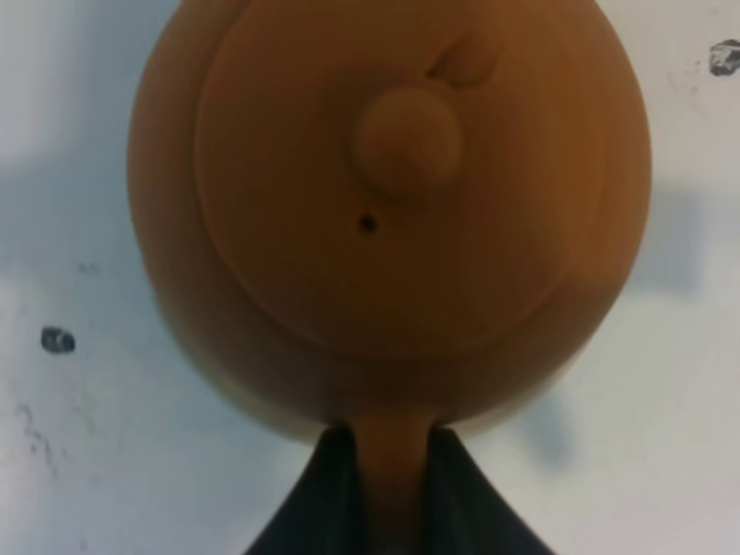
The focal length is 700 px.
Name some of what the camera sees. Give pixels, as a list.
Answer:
- brown teapot [392,208]
- knobbed lid [409,139]

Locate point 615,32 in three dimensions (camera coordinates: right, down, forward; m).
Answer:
(0.056, -0.054, 0.162)

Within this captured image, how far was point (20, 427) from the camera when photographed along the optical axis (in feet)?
0.579

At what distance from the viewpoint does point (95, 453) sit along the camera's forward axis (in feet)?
0.577

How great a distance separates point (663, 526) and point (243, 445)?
103 millimetres

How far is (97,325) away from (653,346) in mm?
134

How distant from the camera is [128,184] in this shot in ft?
0.525

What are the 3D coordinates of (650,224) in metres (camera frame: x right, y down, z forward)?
(0.066, -0.011, 0.167)

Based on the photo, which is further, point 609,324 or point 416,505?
point 609,324

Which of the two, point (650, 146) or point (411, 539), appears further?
point (650, 146)

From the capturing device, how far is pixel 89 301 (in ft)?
0.570

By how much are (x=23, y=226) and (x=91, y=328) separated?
0.030 metres

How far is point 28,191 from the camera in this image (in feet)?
0.567

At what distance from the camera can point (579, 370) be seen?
0.556 ft

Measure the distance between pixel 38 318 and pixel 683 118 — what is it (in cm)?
16.2

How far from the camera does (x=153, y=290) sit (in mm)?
167

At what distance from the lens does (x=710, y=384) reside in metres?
0.168
